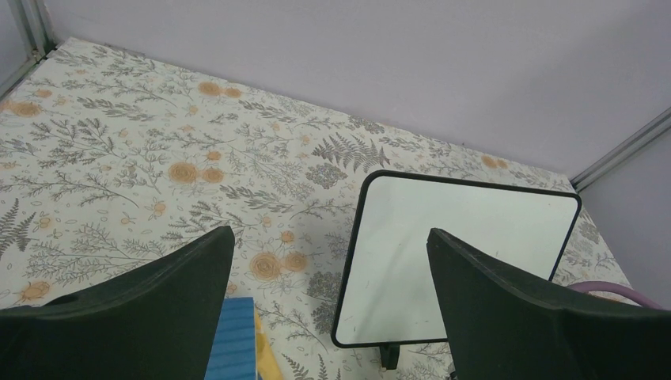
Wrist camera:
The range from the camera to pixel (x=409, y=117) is 72.4 centimeters.
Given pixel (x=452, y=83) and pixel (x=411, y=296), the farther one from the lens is pixel (x=452, y=83).
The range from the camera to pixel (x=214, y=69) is 63.1 centimeters.
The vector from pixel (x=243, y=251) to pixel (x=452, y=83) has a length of 50.3 centimeters.
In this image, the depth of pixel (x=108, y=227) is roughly 40.2 centimeters.
